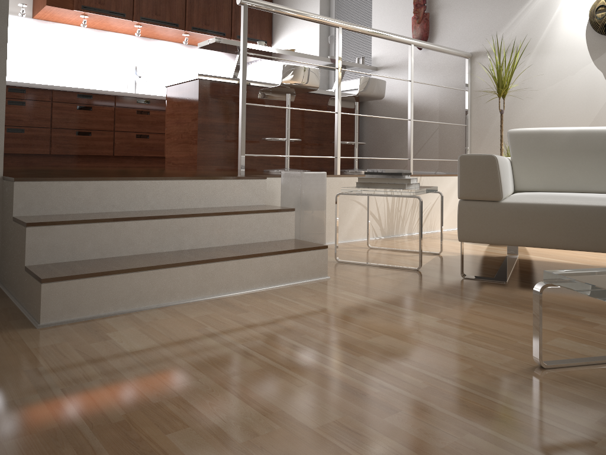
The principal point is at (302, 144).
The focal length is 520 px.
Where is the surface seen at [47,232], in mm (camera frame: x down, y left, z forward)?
(317, 922, 1870)

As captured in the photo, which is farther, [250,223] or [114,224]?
[250,223]

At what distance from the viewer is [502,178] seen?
2277mm

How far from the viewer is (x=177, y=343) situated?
1501 mm

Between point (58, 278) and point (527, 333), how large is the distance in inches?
59.2

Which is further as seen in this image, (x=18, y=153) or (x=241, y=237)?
(x=18, y=153)

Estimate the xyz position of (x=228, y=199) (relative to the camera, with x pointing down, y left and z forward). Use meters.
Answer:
(0.28, 0.38, 2.63)

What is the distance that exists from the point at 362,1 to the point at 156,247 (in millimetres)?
4303

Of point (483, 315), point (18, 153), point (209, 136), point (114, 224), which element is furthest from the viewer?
point (18, 153)

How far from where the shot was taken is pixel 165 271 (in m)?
1.89

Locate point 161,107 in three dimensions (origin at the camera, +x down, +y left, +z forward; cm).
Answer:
(-41, 158, 581)

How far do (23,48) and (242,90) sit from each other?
3697 millimetres

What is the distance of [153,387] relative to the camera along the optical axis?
3.96 feet

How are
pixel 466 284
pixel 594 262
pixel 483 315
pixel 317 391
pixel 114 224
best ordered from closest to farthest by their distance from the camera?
pixel 317 391
pixel 483 315
pixel 114 224
pixel 466 284
pixel 594 262

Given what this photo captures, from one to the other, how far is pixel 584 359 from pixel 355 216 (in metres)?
2.19

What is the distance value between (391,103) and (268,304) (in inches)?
139

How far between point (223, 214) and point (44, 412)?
129 cm

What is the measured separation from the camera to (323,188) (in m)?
2.94

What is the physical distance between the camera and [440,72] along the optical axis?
4.70 metres

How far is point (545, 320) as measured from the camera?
5.82 ft

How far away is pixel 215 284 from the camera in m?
2.01

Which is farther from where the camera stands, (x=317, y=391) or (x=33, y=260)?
(x=33, y=260)

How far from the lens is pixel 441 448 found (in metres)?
0.97
